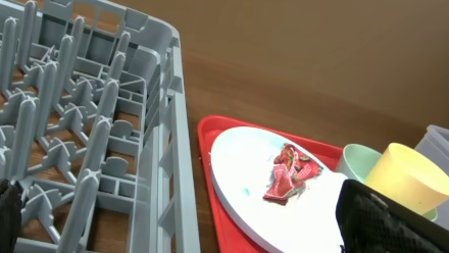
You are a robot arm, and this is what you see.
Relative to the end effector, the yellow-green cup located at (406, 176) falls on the right.
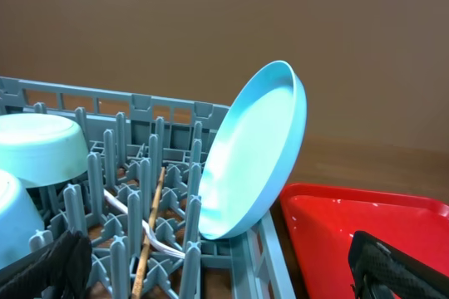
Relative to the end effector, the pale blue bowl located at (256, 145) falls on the right.
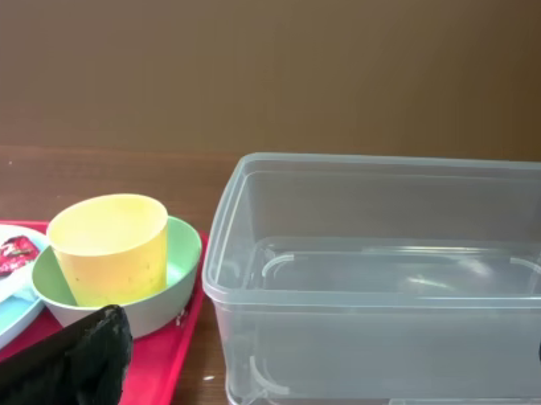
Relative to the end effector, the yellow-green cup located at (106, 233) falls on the left.
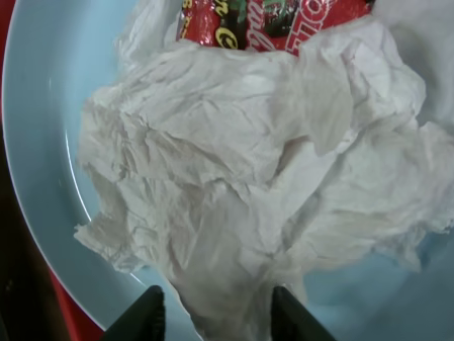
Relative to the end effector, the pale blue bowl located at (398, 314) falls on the right.
